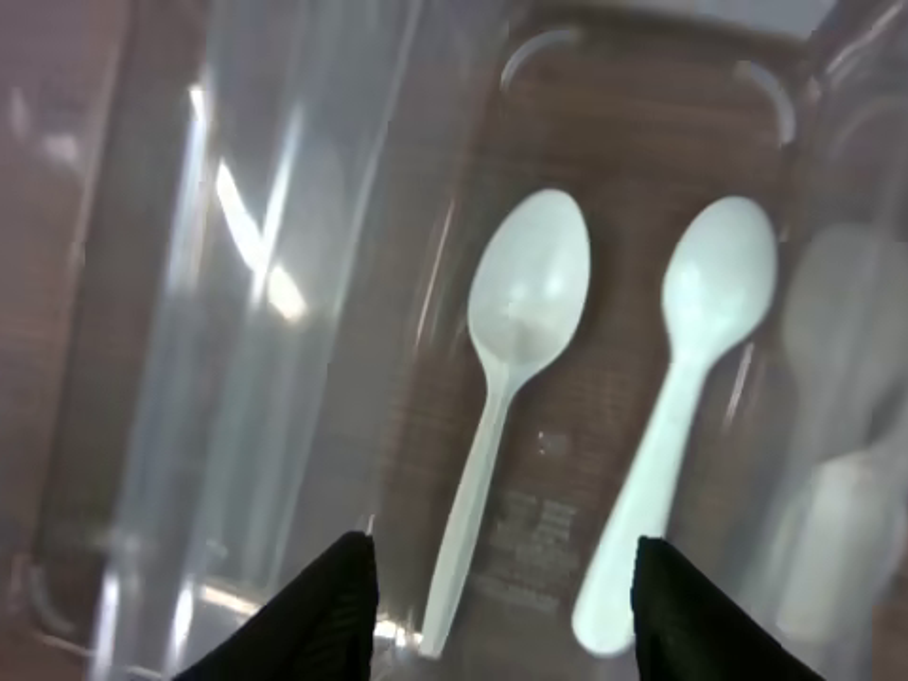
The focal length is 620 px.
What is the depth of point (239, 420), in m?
0.234
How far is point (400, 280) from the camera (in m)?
0.223
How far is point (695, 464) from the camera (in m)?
0.209
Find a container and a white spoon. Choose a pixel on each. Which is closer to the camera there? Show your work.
Container: pixel (388, 114), depth ≈ 22.2 cm
White spoon: pixel (721, 277), depth ≈ 19.4 cm
Comparison: 19.4 < 22.2
Closer to the camera: white spoon
